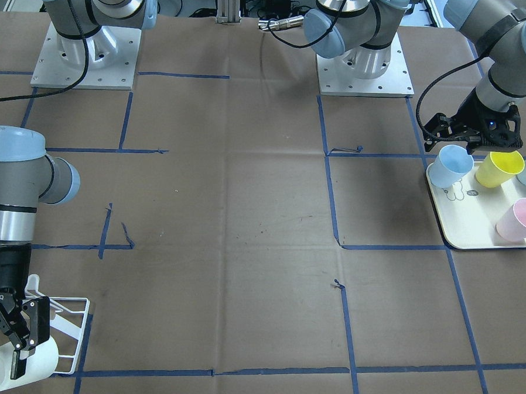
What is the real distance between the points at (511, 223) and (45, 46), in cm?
121.6
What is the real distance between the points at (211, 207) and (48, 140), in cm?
42.7
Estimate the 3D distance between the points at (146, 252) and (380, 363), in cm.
50.2
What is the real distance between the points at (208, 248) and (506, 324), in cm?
61.2
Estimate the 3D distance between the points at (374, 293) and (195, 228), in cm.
39.3
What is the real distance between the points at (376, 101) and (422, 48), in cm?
26.5
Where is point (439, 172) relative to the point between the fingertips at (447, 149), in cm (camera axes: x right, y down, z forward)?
0.3, 4.8, 4.2
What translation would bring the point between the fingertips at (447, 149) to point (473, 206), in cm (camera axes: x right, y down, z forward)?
9.2, 12.3, 6.9
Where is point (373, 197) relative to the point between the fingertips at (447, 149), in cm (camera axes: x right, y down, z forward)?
-13.3, 10.5, 7.4
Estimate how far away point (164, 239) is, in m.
0.857
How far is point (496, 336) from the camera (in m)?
0.794
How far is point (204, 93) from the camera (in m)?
1.060
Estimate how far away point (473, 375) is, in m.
0.752
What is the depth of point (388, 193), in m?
0.940
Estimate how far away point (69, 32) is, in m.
0.976
